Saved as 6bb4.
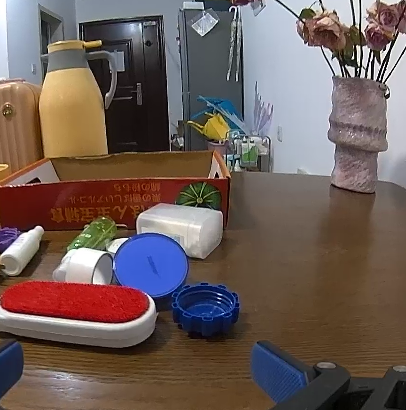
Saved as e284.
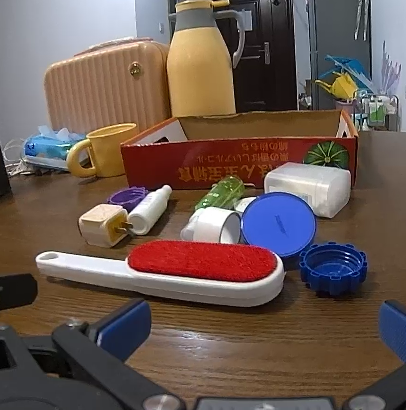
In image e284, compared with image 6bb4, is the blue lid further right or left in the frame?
right
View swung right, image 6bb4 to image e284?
no
